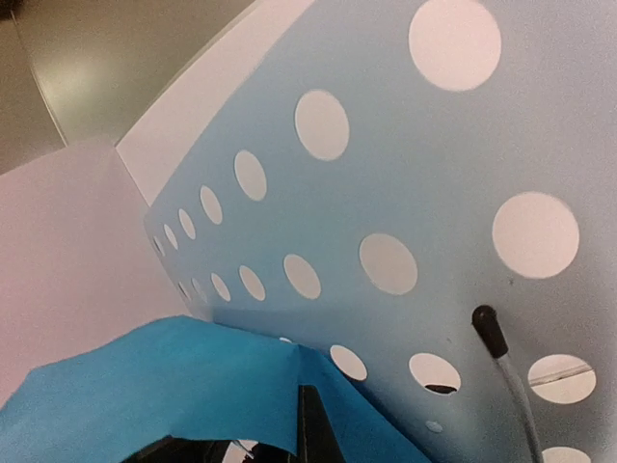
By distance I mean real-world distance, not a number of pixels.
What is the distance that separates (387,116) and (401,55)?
0.049 ft

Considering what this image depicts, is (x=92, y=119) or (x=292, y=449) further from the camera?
(x=92, y=119)

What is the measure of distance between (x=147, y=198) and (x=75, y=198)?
0.190 metres

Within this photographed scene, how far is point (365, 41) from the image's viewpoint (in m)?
0.067

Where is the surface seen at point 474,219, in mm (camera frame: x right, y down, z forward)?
(38, -3, 67)

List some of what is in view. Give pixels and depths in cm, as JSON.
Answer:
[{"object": "pale-blue desk", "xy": [405, 174], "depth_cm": 7.6}]

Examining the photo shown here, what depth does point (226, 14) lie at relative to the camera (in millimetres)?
539

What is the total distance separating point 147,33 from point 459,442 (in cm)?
86.2

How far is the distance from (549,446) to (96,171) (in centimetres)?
86.7

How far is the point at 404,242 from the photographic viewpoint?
0.084m

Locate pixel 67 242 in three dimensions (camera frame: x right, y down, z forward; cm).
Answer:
(-49.7, 2.3, 58.2)

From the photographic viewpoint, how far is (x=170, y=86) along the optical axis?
23.55 inches

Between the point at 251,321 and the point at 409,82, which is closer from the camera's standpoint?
the point at 409,82

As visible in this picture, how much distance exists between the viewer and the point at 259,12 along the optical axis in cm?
46.8

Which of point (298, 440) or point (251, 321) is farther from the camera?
point (251, 321)

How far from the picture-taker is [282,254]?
13.1 centimetres

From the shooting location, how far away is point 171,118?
632 mm

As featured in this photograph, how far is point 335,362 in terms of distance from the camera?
140 mm
